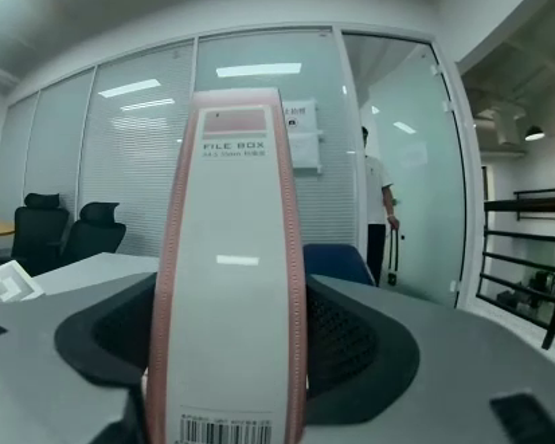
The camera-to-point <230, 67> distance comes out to 1177 mm.
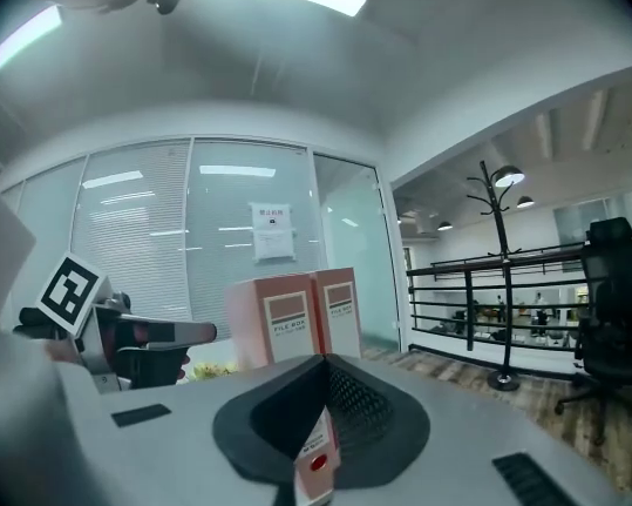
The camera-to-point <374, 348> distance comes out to 2069 mm.
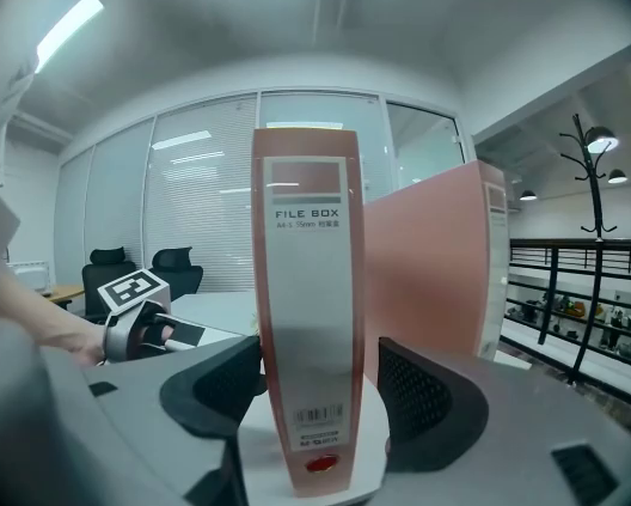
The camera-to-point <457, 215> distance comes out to 139 mm.
